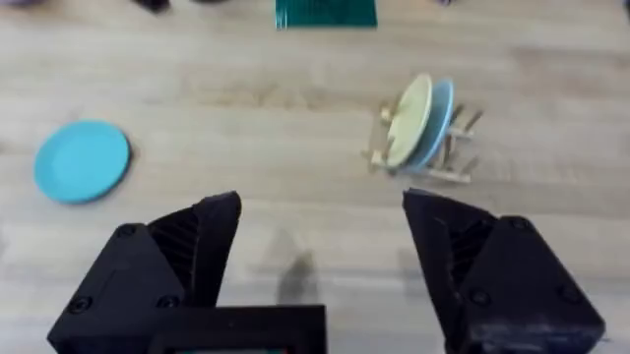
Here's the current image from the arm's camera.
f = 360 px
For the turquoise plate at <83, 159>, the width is 0.120 m.
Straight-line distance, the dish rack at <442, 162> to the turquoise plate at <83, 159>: 0.468 m.
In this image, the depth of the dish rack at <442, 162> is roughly 0.483 m.
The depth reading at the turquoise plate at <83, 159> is 0.460 m.
